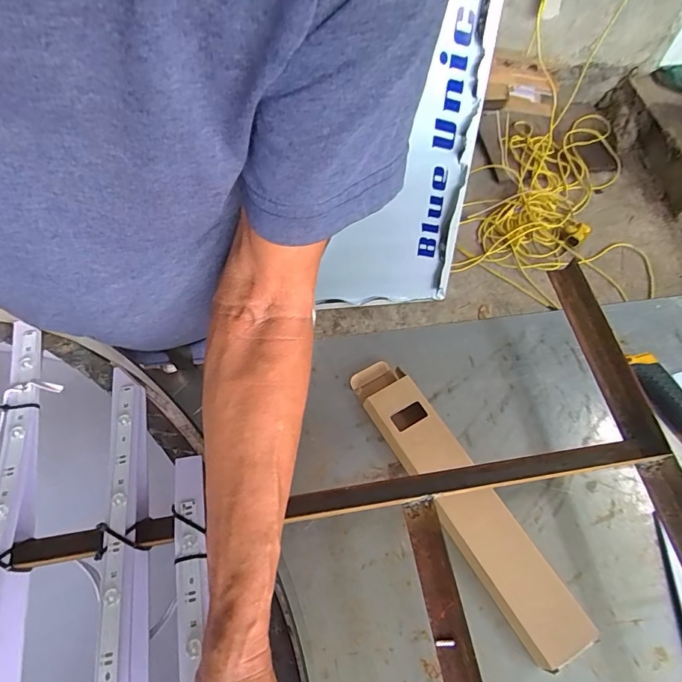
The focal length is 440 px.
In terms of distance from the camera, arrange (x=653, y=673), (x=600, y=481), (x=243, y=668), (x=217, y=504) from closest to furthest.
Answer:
(x=243, y=668)
(x=217, y=504)
(x=653, y=673)
(x=600, y=481)

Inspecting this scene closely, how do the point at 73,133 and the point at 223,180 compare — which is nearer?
the point at 73,133

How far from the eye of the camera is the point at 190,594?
1.092 feet

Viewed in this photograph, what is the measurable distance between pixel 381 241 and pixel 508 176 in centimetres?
64.6

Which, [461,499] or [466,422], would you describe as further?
[466,422]

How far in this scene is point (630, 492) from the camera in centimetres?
49.3

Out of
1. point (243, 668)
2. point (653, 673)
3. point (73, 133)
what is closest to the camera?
point (73, 133)

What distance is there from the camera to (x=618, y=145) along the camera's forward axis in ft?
5.925

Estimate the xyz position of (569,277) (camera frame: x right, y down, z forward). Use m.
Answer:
(0.269, -0.073, 0.535)

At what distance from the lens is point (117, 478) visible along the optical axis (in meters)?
0.381

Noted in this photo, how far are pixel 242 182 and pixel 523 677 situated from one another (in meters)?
0.491

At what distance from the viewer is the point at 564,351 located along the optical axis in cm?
57.8

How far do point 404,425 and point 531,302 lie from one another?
118.0 centimetres

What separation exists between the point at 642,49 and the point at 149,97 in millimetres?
2275

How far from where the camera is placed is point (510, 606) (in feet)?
1.348

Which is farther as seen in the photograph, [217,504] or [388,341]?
[388,341]

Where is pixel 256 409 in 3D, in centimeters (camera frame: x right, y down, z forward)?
(-5.8, 4.8, 29.7)

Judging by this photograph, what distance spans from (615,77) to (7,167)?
7.491 ft

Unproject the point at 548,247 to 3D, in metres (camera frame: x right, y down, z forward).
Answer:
(0.741, -0.326, 1.629)

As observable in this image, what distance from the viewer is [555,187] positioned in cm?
174.5

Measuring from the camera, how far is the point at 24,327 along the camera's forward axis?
1.537 feet

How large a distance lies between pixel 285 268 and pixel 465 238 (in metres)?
1.603

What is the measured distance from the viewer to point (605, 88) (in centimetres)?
188.1
